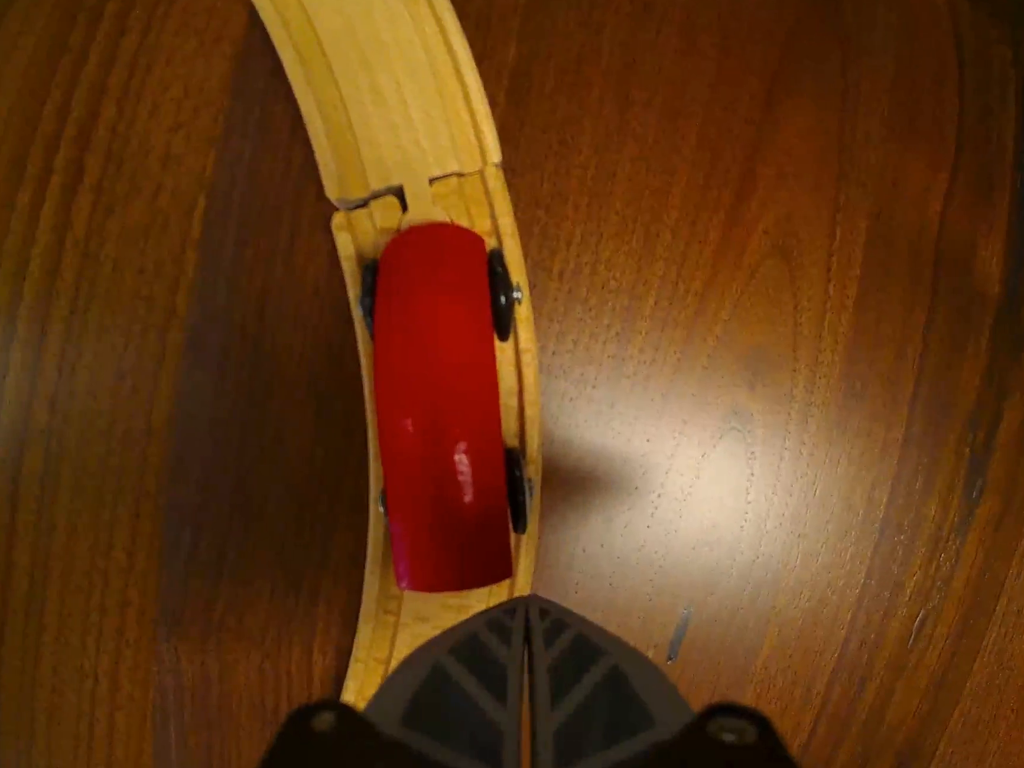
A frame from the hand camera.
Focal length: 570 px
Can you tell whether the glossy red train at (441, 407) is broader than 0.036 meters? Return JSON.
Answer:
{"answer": false}
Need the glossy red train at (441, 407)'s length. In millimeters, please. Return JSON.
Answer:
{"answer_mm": 76}
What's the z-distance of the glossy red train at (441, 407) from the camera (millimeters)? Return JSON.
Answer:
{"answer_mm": 110}
